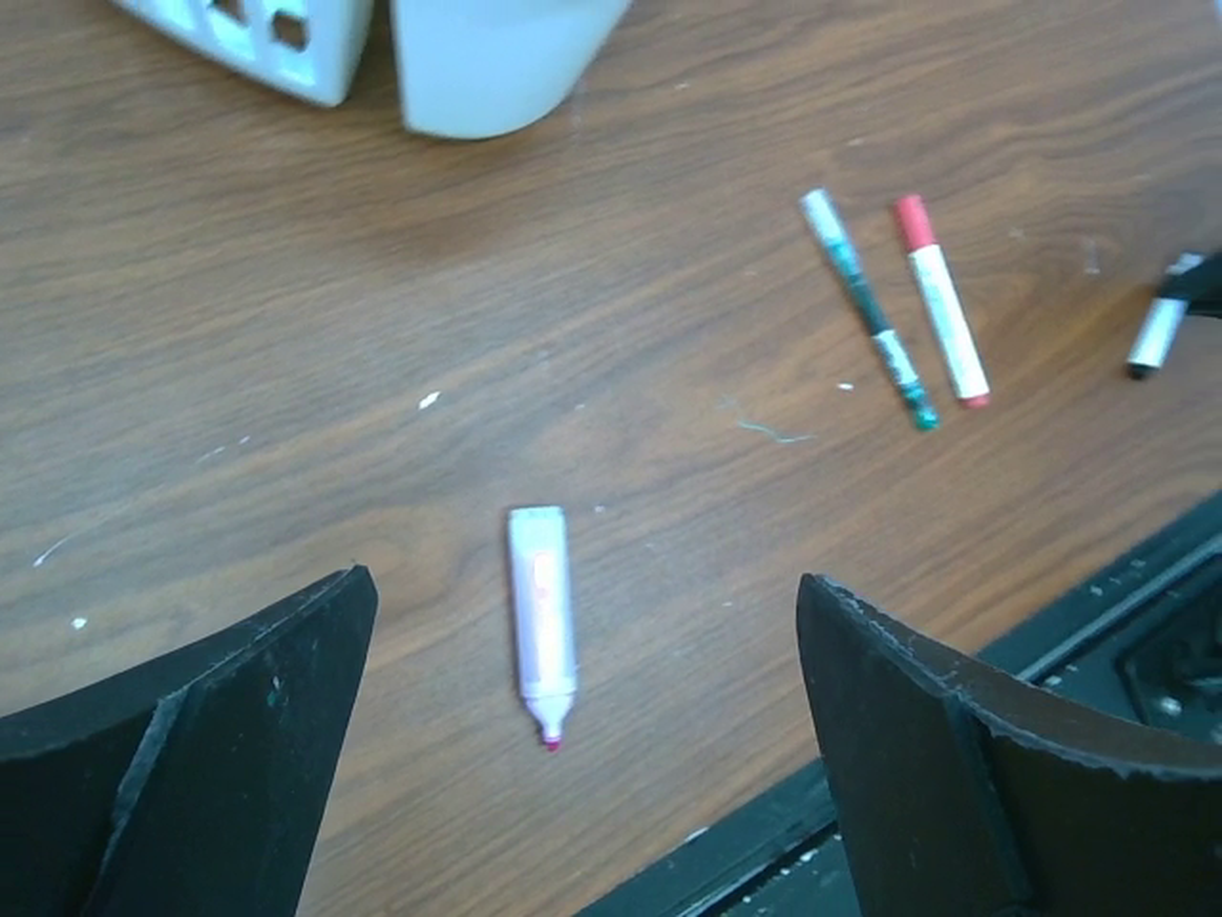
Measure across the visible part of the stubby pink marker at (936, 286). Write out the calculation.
Real size ≈ 12.2 cm
Endpoints: (905, 196), (978, 405)
Apparent size = √((978 - 905)² + (405 - 196)²) = 221 px
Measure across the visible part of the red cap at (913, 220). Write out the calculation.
Real size ≈ 2.8 cm
Endpoints: (906, 198), (923, 247)
Apparent size = √((923 - 906)² + (247 - 198)²) = 52 px
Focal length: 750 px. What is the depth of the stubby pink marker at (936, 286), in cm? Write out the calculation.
Distance from the camera = focal length × real size / apparent size = 750 × 12.2 / 221 = 41.4 cm
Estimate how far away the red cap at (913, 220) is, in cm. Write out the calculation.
Distance from the camera = focal length × real size / apparent size = 750 × 2.8 / 52 = 40.4 cm
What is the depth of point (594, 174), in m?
0.353
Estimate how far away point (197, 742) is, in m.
0.086
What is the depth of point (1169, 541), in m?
0.465
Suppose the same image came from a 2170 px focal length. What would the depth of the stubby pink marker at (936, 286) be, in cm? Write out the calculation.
Distance from the camera = focal length × real size / apparent size = 2170 × 12.2 / 221 = 119.8 cm
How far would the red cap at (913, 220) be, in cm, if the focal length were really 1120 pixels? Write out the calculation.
Distance from the camera = focal length × real size / apparent size = 1120 × 2.8 / 52 = 60.3 cm
